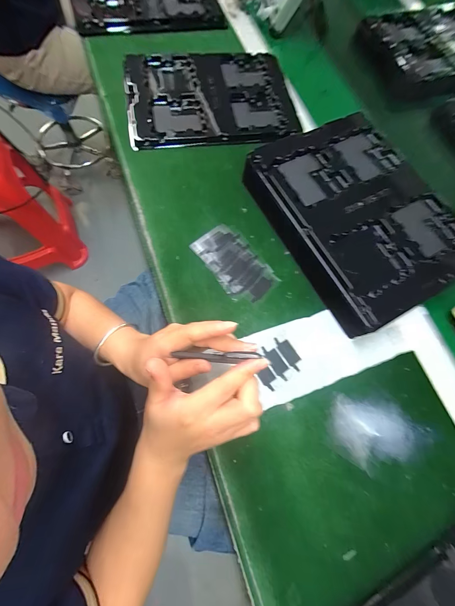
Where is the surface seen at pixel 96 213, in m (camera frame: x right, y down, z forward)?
(-0.697, -0.476, 1.338)

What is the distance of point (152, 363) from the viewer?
194 millimetres

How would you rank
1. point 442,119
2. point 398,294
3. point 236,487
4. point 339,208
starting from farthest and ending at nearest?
1. point 442,119
2. point 339,208
3. point 398,294
4. point 236,487

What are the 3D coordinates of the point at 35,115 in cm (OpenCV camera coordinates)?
(-69.0, -67.7, 90.4)

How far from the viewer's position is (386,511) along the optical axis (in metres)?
0.280

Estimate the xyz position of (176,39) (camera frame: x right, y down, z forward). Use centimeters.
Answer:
(-10.1, -52.7, 50.2)

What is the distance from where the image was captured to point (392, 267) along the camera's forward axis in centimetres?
33.3

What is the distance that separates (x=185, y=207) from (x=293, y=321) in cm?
23.4

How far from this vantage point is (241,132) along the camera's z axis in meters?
0.438

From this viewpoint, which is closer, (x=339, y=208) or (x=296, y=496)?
(x=296, y=496)

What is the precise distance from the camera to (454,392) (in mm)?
336

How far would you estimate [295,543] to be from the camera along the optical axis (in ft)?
0.870

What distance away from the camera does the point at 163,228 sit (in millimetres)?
373

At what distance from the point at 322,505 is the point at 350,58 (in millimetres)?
859

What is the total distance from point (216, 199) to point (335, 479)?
0.401 meters

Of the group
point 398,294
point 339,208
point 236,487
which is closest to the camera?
point 236,487

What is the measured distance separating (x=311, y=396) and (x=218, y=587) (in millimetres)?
990

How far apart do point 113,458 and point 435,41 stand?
974 mm

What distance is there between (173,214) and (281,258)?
6.91 inches

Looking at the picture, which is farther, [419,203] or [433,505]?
[419,203]

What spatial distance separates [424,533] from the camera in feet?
0.900

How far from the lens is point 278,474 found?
0.282m
